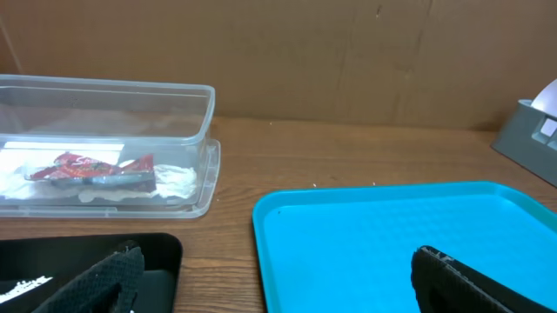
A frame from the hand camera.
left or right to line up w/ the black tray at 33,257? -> left
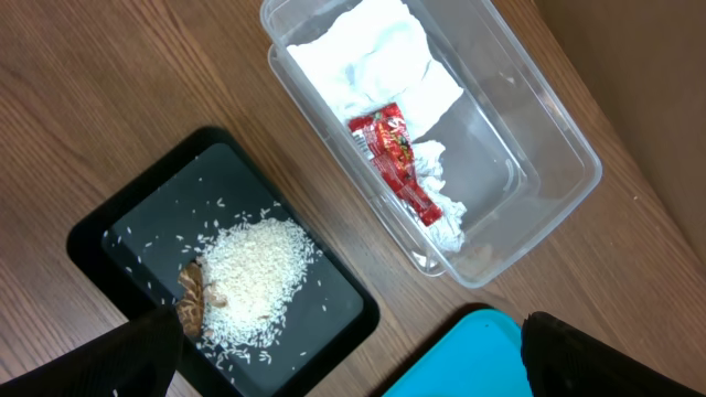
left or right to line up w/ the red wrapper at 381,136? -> right
